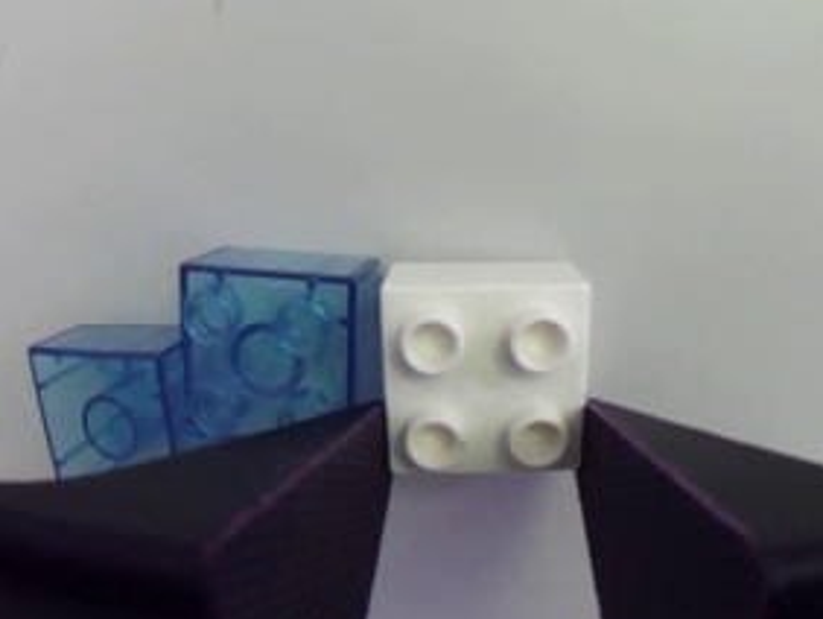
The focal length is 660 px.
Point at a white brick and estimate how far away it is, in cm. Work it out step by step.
Position in the image: (488, 343)
Edges: (383, 366), (588, 366)
Apparent size = 588 - 383 = 205 px
Real size ≈ 3.2 cm
Depth = focal length * real size / apparent size = 660 * 3.2 / 205 = 10.3 cm
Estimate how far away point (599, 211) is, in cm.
11.5
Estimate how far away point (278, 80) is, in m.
0.115
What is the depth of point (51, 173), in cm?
11.9
